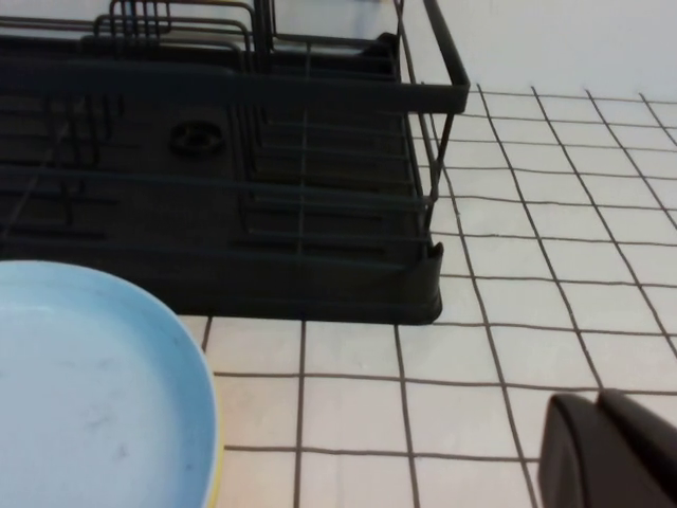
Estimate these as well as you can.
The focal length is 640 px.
Q: ok so the surface at column 614, row 48 and the surface at column 46, row 162, which one is further away from the camera in this shot
A: The surface at column 614, row 48.
Q: What is the direct line distance between the surface at column 46, row 162 and the surface at column 139, row 311?
A: 19.9 centimetres.
Q: 20 centimetres — is the surface at column 474, row 276 closer than that to the camera?
A: No.
Q: What depth does the camera see the surface at column 626, row 176 at?
A: 50.2 centimetres.
Q: Quick check: how far is the surface at column 626, row 176 from the surface at column 158, row 92?
A: 38.1 centimetres.
Q: does the camera sit more than 40 centimetres from the surface at column 139, row 311
A: No.
